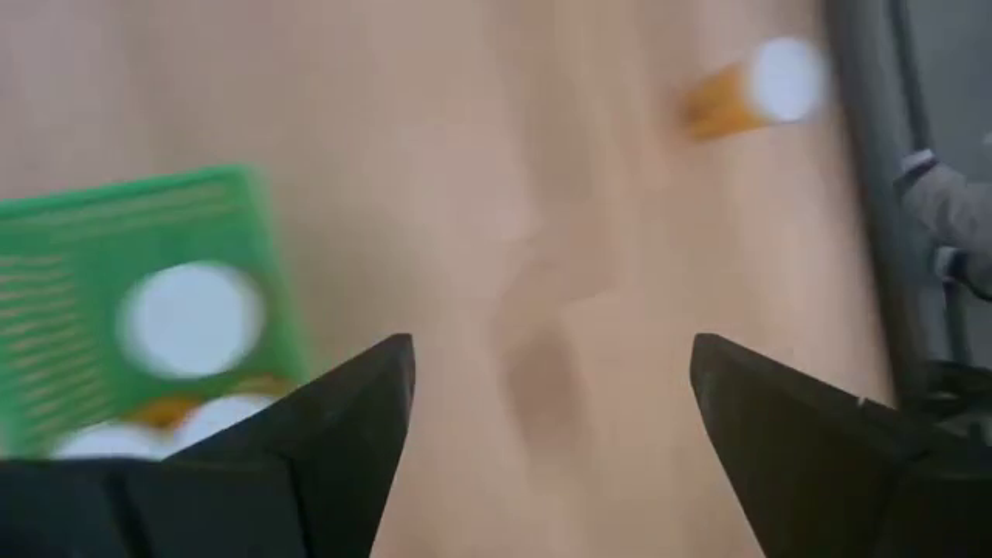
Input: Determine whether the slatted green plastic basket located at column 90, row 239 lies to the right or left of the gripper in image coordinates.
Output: Left.
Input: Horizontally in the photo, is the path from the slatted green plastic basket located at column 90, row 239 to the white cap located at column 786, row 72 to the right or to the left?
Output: Right.
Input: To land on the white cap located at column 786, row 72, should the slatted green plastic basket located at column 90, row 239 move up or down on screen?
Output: Up.
